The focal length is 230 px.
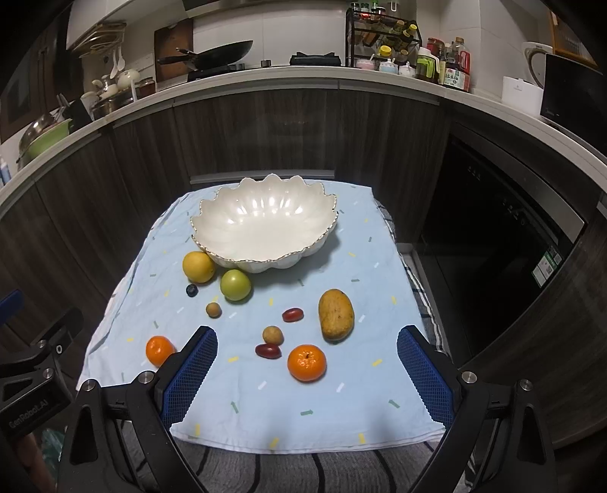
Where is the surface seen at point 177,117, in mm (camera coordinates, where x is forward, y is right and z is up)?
(633, -472, 525)

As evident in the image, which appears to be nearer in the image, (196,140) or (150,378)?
(150,378)

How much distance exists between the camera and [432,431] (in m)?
0.195

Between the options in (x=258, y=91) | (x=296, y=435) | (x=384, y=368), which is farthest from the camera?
(x=258, y=91)

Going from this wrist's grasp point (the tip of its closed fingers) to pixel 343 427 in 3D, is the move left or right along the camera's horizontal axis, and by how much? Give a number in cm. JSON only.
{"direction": "right", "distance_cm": 4.1}

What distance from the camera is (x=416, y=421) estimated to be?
211 mm

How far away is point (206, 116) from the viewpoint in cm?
64.4

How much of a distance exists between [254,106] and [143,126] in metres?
0.471

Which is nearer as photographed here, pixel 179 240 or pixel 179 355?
pixel 179 355

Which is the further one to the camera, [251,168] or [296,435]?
[251,168]

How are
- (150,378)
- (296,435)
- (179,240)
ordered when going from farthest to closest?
(179,240), (296,435), (150,378)

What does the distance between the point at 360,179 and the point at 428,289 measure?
51.9 centimetres

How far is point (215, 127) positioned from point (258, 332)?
725mm

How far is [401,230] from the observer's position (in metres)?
0.986

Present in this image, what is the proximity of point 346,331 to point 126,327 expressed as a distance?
1.193ft

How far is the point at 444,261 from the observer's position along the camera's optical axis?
76.4cm

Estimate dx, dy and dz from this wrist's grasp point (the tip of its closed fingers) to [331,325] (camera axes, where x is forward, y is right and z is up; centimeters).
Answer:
(16.9, 3.0, -4.7)

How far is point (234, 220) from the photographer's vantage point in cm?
49.5

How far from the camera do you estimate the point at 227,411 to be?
233 millimetres

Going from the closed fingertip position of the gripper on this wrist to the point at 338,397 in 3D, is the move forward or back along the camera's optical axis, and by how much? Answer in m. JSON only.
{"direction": "forward", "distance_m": 0.121}

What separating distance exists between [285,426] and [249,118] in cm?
82.4

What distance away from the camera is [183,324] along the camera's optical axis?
32.1cm

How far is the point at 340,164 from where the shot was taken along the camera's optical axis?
2.577 ft

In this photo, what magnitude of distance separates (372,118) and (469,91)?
38.2cm

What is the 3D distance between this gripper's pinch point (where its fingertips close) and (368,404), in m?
0.189

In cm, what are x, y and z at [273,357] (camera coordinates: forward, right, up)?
(28.6, -4.5, -12.4)

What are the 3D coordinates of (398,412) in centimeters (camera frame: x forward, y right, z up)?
(22.5, 11.0, -18.2)
